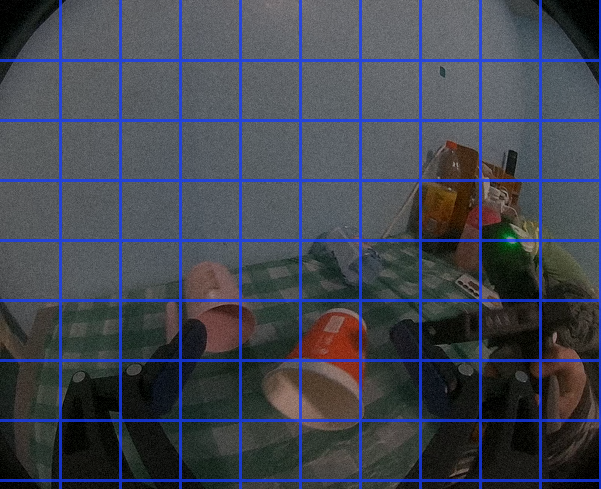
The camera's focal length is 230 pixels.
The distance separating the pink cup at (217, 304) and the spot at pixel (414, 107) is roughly 0.546 m.
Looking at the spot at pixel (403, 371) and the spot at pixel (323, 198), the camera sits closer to the spot at pixel (403, 371).
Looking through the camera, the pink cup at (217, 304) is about 0.211 m away.
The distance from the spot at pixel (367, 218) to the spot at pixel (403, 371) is 0.345 m.
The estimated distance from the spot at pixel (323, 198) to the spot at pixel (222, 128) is 0.217 m.
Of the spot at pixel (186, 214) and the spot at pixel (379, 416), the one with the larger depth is the spot at pixel (186, 214).
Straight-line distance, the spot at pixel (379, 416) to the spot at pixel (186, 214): 0.358 m.
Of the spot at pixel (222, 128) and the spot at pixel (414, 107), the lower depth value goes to the spot at pixel (222, 128).
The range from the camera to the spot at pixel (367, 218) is 0.495 m.
